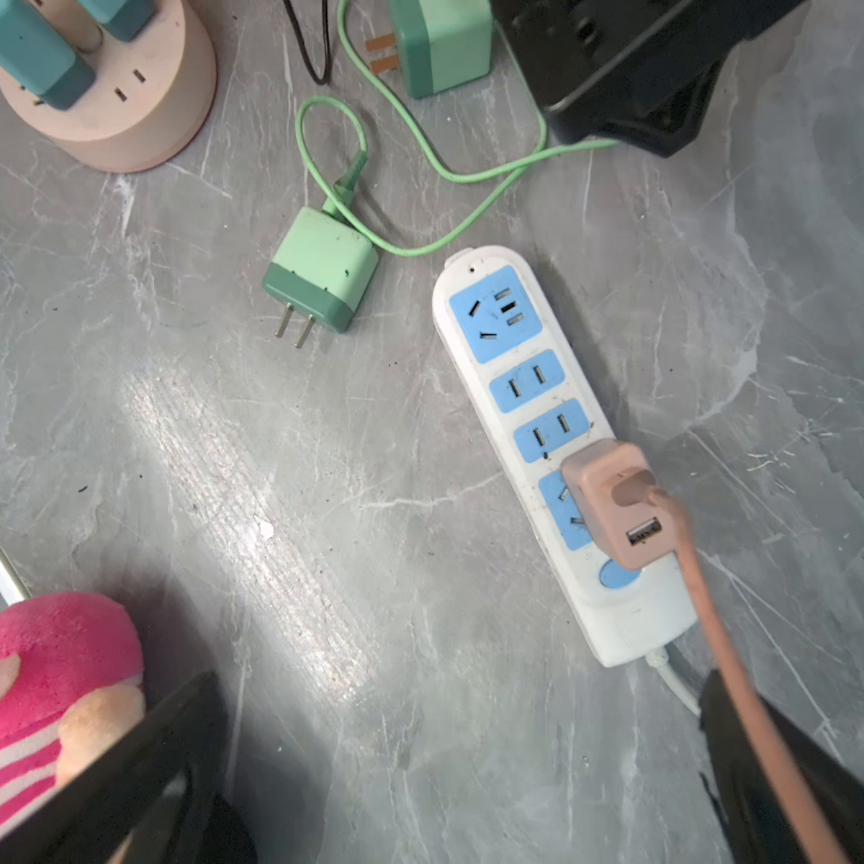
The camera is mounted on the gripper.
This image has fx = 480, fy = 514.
forward gap from the fingertips along the tool axis to the white power strip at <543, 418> ... 13.9 cm
the white power strip left/right from fingers ... Right by 3.5 cm
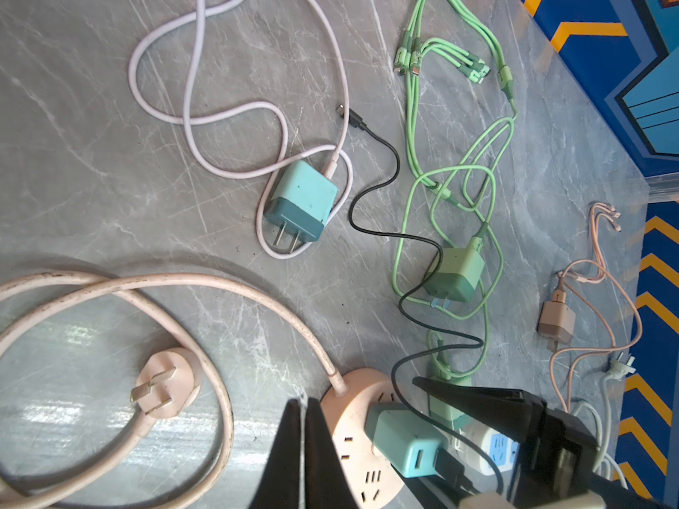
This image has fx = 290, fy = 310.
forward gap from the fingertips along the tool axis to the teal plug at <303, 196> ... 13.9 cm
